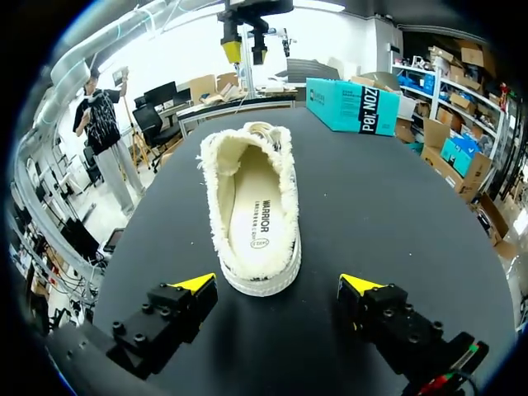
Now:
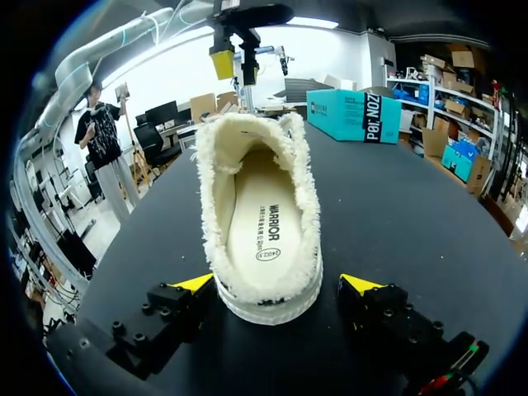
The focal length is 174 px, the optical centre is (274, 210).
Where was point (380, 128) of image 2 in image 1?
[376, 120]
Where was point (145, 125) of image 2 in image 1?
[144, 107]
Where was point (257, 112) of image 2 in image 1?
[258, 93]
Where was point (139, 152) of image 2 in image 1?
[138, 133]
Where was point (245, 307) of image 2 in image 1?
[242, 282]
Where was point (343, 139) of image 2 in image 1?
[339, 129]
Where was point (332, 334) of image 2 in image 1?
[305, 305]
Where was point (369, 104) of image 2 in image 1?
[366, 97]
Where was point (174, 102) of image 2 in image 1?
[173, 83]
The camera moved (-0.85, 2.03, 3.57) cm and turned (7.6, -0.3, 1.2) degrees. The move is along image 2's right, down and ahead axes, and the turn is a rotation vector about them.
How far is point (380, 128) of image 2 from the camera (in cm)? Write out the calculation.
Match in image 1: (376, 120)
Lens distortion: too large to triangulate
Depth ≈ 38.9 cm
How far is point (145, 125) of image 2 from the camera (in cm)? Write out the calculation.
Match in image 1: (144, 107)
Lens distortion: too large to triangulate
Depth ≈ 181.4 cm
